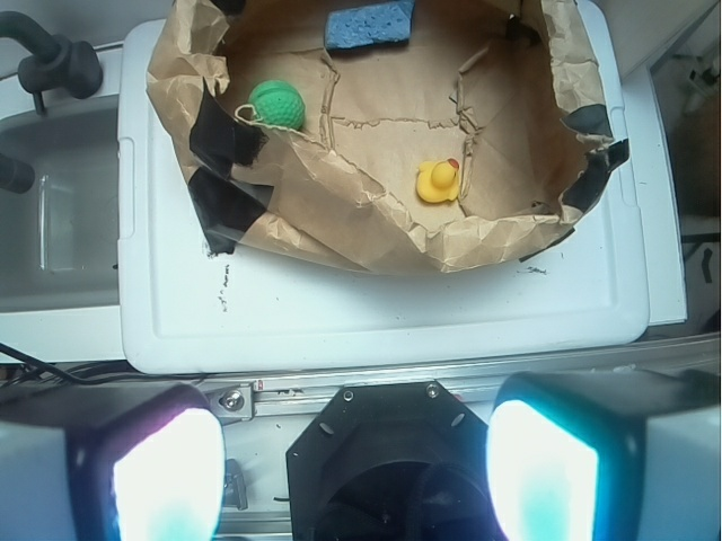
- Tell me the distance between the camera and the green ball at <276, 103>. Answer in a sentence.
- The green ball at <276, 103> lies at roughly 10.0in from the camera.
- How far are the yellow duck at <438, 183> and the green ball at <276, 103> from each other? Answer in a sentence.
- The direct distance between the yellow duck at <438, 183> and the green ball at <276, 103> works out to 5.1in.
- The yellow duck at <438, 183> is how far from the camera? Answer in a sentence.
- By my estimate, the yellow duck at <438, 183> is 10.8in from the camera.
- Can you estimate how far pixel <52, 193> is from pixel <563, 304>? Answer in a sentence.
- In the real scene, pixel <563, 304> and pixel <52, 193> are separated by 17.1in, point to point.
